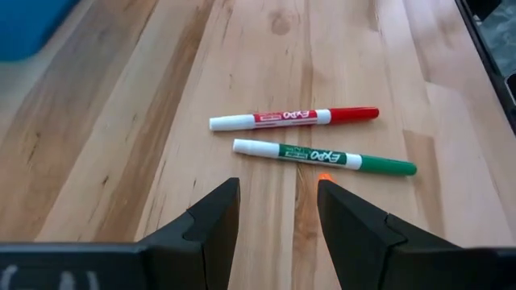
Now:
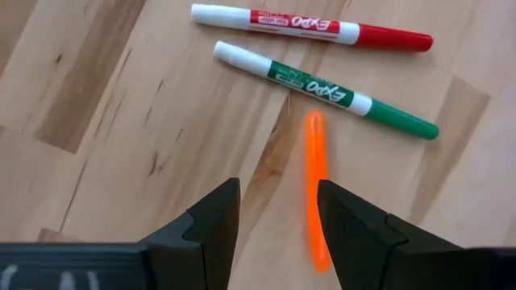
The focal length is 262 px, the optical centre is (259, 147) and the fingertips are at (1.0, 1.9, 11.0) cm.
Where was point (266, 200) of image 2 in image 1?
[313, 265]
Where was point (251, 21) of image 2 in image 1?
[255, 121]
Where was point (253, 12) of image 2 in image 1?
[255, 115]
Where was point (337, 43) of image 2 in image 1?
[317, 124]
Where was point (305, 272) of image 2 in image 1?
out of view
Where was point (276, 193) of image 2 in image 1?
[318, 255]
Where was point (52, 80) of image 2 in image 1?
[100, 199]
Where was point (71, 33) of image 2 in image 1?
[115, 158]
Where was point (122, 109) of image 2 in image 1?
[164, 211]
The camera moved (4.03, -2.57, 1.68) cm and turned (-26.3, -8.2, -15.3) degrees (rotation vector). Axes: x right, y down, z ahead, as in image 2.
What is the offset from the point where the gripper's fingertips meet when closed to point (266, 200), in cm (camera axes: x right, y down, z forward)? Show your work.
Match in image 1: (313, 265)
Lens distortion: small
With the camera's turn undone = (313, 265) rotated by (26.3, 8.2, 15.3) degrees = (330, 154)
Parallax in x = 330 − 266 = 64 px
Pixels from centre = 330 − 259 = 71 px
Depth = (focal length × move right − pixels from centre × move ahead) / parallax = (262 × 4.03 − 71 × 1.68) / 64 = (1055.86 − 119.28) / 64 = 936.58 / 64 = 14.6 cm
Right of the camera = (x − centre x) × depth / focal length = (266 − 259) × 14.6 / 262 = 0.4 cm
Down from the camera = (y − centre y) × depth / focal length = (200 − 147) × 14.6 / 262 = 3.0 cm
From the fingertips = (right, down, depth) − fingertips = (0.4, 3.0, 14.6) − (1.0, 1.9, 11.0) = (-0.6, 1.1, 3.6) cm
Between the fingers? no
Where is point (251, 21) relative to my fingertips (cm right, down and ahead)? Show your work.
Match in image 1: (255, 121)
Lens distortion: small
With the camera's turn undone = (255, 121) rotated by (26.3, 8.2, 15.3) degrees = (322, -11)
Parallax in x = 322 − 251 = 71 px
Pixels from centre = 322 − 259 = 63 px
Depth = (focal length × move right − pixels from centre × move ahead) / parallax = (262 × 4.03 − 63 × 1.68) / 71 = (1055.86 − 105.84) / 71 = 950.02 / 71 = 13.4 cm
Right of the camera = (x − centre x) × depth / focal length = (251 − 259) × 13.4 / 262 = -0.4 cm
Down from the camera = (y − centre y) × depth / focal length = (21 − 147) × 13.4 / 262 = -6.4 cm
From the fingertips = (right, down, depth) − fingertips = (-0.4, -6.4, 13.4) − (1.0, 1.9, 11.0) = (-1.4, -8.3, 2.4) cm
Between the fingers? no
